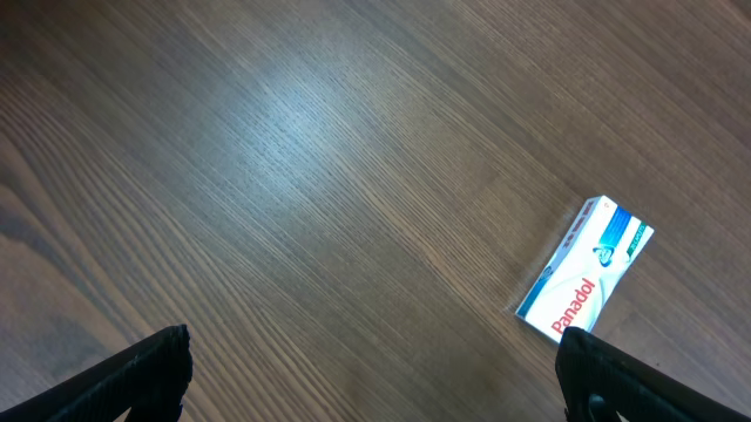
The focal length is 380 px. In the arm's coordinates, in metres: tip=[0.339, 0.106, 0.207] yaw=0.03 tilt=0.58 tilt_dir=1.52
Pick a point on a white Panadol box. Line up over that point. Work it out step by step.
White Panadol box: at (608, 235)
Spot straight below the gripper: (359, 284)
Offset right in the picture ≈ 0.196 m
Offset up in the picture ≈ 0.040 m
Picture right, in the arm's axes = (cos(yaw), sin(yaw)) = (cos(0.03), sin(0.03)) = (1.000, 0.030)
Picture up, in the arm's axes = (-sin(yaw), cos(yaw)) = (-0.030, 1.000)
Move = offset right · picture right + offset up · picture up = 0.196 · (1.000, 0.030) + 0.040 · (-0.030, 1.000) = (0.195, 0.046) m
New position = tip + move = (0.339, 0.106) + (0.195, 0.046) = (0.534, 0.152) m
Distance to move = √(0.195² + 0.046²) = 0.200 m
Lined up before the move (within 0.02 m)? 0.200 ≥ 0.02, so no
